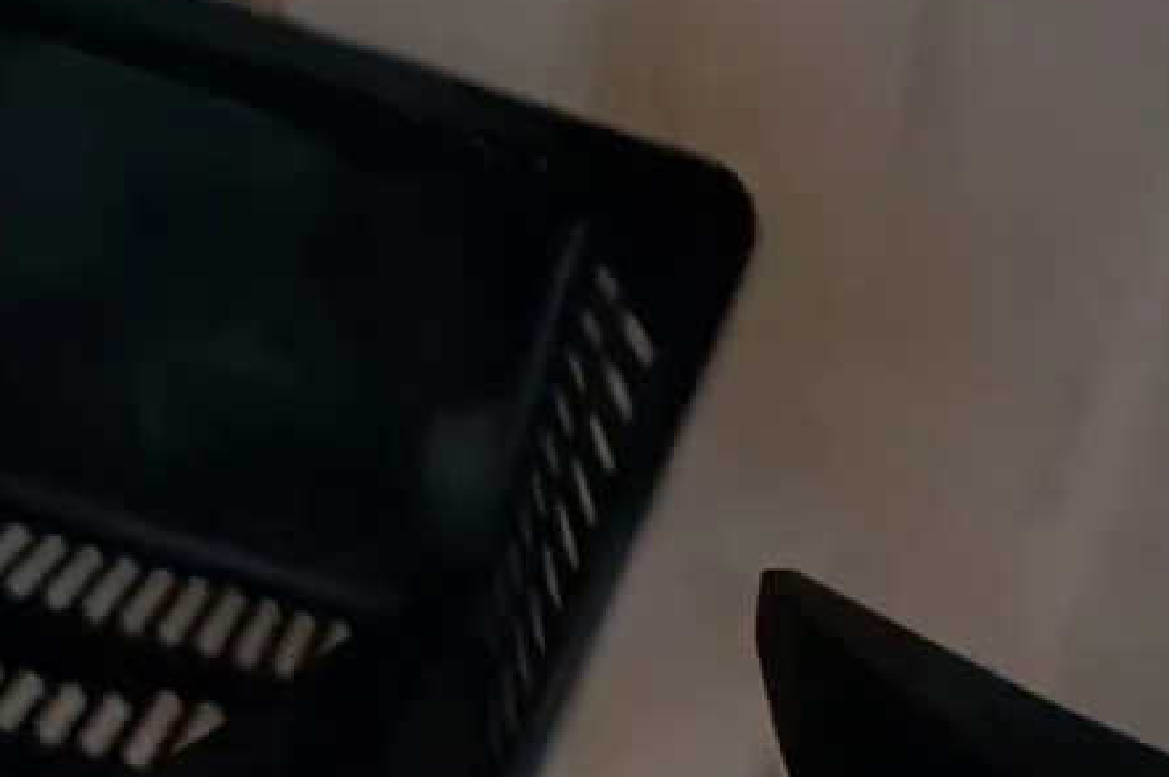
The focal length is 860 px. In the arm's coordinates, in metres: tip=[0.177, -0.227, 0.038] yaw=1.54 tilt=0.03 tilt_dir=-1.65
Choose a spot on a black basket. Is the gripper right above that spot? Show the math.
Black basket: pixel (210, 315)
Going straight down, the gripper lands at: (617, 480)
Error right in the image ≈ -0.071 m
Error up in the image ≈ 0.030 m
Image right, in the arm's axes = (cos(yaw), sin(yaw)) = (cos(1.54), sin(1.54)) = (0.031, 1.000)
Image up, in the arm's axes = (-sin(yaw), cos(yaw)) = (-1.000, 0.031)
Move = error right * image right + error up * image up = -0.071 * (0.031, 1.000) + 0.030 * (-1.000, 0.031) = (-0.032, -0.070) m
Target = tip + move = (0.177, -0.227) + (-0.032, -0.070) = (0.145, -0.297) m
Length of the move = sqrt((-0.032)^2 + (-0.070)^2) = 0.077 m
Lined up (within 0.02 m)? 0.077 >= 0.02, so no
